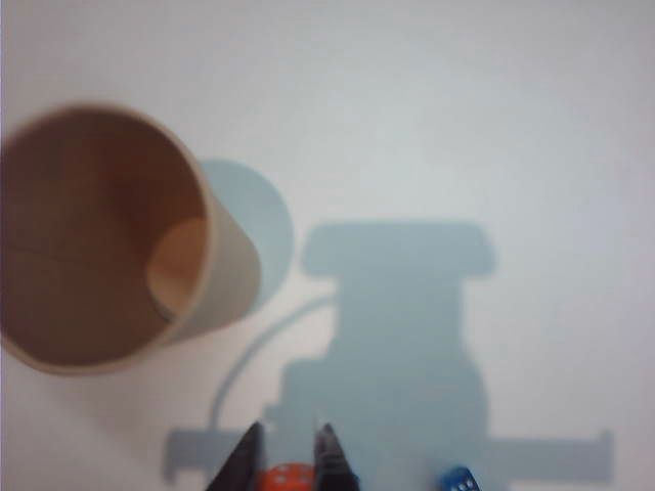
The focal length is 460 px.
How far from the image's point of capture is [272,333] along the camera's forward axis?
0.212 m

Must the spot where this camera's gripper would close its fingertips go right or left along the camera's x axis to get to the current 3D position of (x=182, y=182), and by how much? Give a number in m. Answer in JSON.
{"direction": "left", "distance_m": 0.048}

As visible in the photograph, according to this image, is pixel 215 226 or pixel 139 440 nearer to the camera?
pixel 215 226

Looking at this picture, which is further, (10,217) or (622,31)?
(622,31)

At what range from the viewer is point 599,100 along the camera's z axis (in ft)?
0.704

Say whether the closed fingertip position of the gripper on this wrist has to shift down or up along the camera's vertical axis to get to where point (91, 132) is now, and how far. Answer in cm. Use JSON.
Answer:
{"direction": "up", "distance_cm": 7.2}

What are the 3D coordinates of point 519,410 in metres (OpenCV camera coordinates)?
(0.079, 0.071, 0.198)

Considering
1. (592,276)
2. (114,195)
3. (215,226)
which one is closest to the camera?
(215,226)

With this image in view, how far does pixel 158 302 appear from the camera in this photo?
216mm

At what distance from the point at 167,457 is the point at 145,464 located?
10 mm

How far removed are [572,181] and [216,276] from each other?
0.165 m

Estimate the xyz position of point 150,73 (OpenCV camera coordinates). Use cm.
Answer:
(-9.2, -8.6, 23.6)

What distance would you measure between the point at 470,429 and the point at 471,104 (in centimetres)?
14.6

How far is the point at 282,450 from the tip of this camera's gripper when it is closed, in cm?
12.1

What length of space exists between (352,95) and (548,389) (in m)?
0.159

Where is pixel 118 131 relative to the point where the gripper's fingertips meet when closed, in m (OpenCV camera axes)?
(-0.055, -0.071, 0.043)

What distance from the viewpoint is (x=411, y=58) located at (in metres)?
0.225

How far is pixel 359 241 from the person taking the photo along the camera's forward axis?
0.215 meters

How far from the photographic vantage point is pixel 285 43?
0.232 meters

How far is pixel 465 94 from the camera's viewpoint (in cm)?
22.1

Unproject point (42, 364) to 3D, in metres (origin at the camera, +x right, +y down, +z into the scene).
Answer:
(-0.074, 0.031, 0.118)

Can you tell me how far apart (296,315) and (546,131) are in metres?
0.142

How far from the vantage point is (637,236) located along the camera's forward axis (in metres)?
0.205

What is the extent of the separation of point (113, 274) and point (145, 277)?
0.025 metres

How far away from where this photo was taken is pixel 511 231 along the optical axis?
0.688 ft

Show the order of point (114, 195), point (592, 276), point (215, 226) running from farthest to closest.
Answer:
point (592, 276), point (114, 195), point (215, 226)
